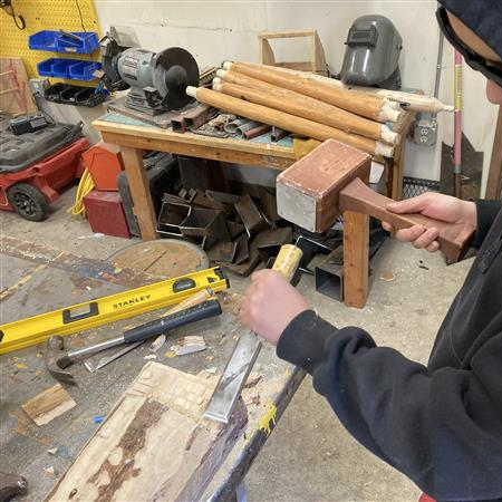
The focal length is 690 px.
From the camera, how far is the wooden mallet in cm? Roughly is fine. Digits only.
117
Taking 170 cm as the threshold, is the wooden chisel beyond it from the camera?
No.
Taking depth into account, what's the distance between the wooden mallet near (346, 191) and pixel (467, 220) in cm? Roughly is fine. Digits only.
21
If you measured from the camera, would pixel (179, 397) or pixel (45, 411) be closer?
pixel (179, 397)
